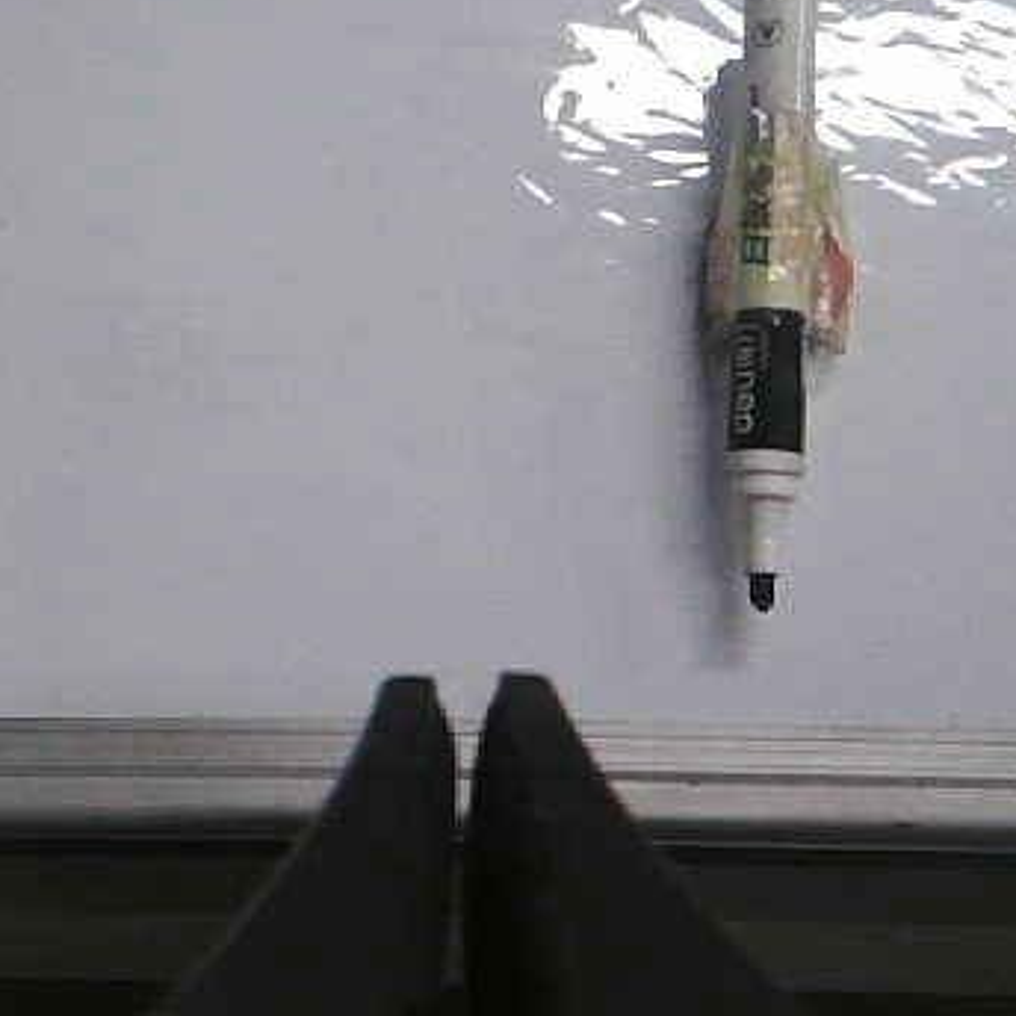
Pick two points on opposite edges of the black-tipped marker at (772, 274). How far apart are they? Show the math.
Physical span: about 1.6 cm
Opposite edges: (727, 273), (810, 275)
Apparent span = sqrt((810 - 727)^2 + (275 - 273)^2) = 83 px
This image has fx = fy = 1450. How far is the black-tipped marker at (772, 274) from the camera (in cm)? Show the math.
Distance from the camera = focal length * physical span / apparent span = 1450 * 1.6 / 83 = 28.0 cm
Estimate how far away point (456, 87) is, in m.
0.324
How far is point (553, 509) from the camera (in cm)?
29.7
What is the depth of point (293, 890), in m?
0.081
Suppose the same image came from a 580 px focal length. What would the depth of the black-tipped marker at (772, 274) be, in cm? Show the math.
Distance from the camera = focal length * physical span / apparent span = 580 * 1.6 / 83 = 11.2 cm
